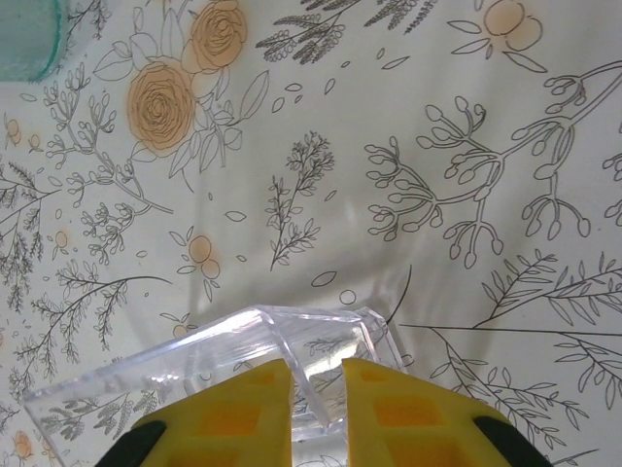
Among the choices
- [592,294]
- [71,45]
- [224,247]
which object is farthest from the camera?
[71,45]

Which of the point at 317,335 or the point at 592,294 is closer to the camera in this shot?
the point at 592,294

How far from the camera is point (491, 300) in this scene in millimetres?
122

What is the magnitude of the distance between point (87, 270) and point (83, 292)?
0.013 m

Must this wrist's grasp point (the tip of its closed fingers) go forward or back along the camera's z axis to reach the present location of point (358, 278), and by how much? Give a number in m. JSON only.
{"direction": "forward", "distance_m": 0.046}

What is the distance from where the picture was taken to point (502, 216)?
0.118 metres

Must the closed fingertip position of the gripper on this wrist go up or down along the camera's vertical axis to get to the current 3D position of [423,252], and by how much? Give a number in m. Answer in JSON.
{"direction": "up", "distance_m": 0.029}

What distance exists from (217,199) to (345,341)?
0.255ft

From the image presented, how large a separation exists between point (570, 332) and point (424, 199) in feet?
0.195

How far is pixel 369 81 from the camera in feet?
0.425

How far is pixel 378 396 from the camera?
0.234ft

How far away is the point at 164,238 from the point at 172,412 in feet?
0.390

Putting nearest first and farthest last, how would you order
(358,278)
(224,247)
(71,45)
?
1. (358,278)
2. (224,247)
3. (71,45)

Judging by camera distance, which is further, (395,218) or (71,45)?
(71,45)

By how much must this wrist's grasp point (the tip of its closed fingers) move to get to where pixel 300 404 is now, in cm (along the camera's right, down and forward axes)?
(-0.6, 3.4, 6.0)

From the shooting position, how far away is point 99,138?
0.602 ft

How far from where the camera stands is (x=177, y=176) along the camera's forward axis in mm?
167

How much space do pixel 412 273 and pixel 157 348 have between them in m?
0.128

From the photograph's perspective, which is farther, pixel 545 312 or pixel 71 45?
pixel 71 45

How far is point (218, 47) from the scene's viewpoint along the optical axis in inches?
5.98

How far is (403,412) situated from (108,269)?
171 mm

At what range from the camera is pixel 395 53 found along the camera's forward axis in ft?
0.411

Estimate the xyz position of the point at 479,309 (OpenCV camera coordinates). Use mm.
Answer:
(54, 25, 124)

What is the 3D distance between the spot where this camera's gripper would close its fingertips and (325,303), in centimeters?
5.3

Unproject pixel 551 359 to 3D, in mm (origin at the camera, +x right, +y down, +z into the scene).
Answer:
(74, 39, 117)

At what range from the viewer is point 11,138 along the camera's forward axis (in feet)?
0.691

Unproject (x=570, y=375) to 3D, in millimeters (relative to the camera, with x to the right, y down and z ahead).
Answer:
(79, 44, 115)
